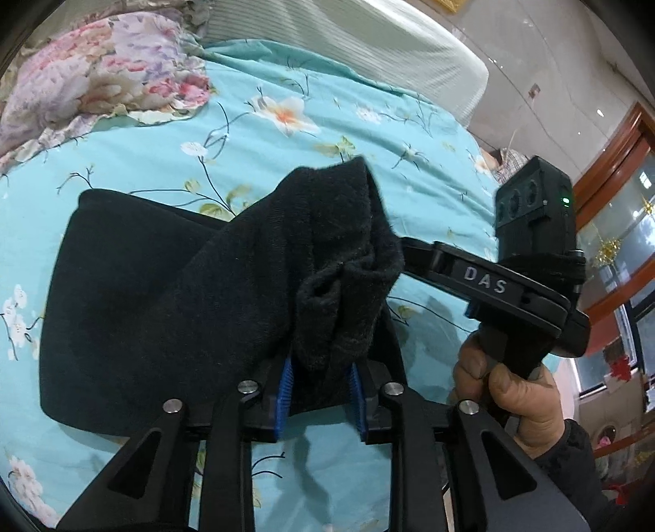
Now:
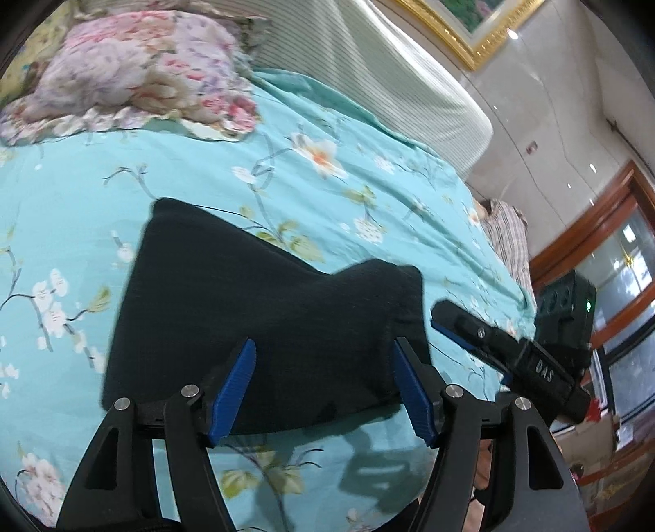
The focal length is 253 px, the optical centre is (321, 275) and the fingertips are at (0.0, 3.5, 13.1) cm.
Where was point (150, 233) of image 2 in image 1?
[70, 226]
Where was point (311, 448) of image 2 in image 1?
[268, 454]
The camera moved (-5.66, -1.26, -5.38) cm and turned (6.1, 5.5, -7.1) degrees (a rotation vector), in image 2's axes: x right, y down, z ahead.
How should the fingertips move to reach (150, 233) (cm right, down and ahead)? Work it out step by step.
Match in image 1: (70, 226)
Lens distortion: too large to triangulate
Depth ≈ 14.6 cm
Right of the camera ≈ -12.0 cm
Down from the camera ≈ -2.9 cm
From the fingertips = (right, down, depth) - fingertips = (-12.0, -2.9, 14.6) - (0.0, 3.5, 13.1) = (-12.0, -6.4, 1.5) cm
Between the fingers? no
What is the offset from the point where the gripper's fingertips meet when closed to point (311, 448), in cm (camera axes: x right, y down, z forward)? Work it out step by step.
Match in image 1: (268, 454)
Lens distortion: too large to triangulate
Depth ≈ 17.3 cm
Right of the camera ≈ -0.9 cm
Down from the camera ≈ 14.3 cm
From the fingertips = (right, down, depth) - fingertips = (-0.9, 14.3, 17.3) - (0.0, 3.5, 13.1) = (-0.9, 10.8, 4.2) cm
Between the fingers? no
